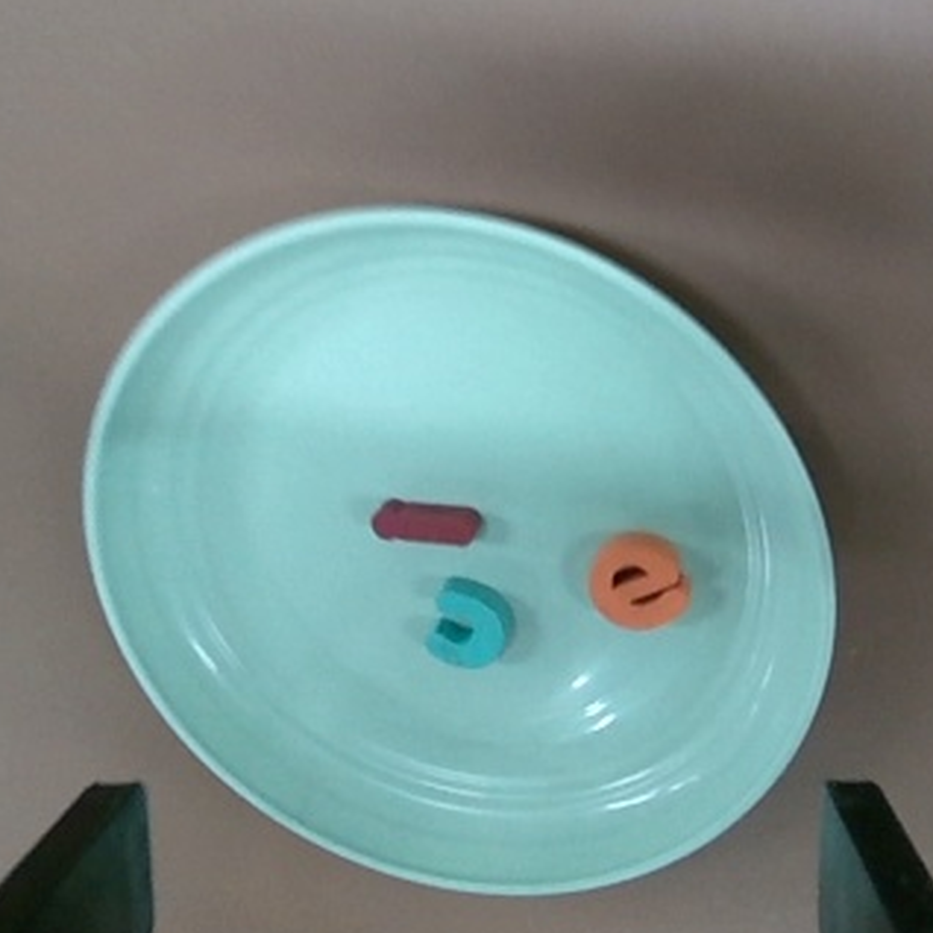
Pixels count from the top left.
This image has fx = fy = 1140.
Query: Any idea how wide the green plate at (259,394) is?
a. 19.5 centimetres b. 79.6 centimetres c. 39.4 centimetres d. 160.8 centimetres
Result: a
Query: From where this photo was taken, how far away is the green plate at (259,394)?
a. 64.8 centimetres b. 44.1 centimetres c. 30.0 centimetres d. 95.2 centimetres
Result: c
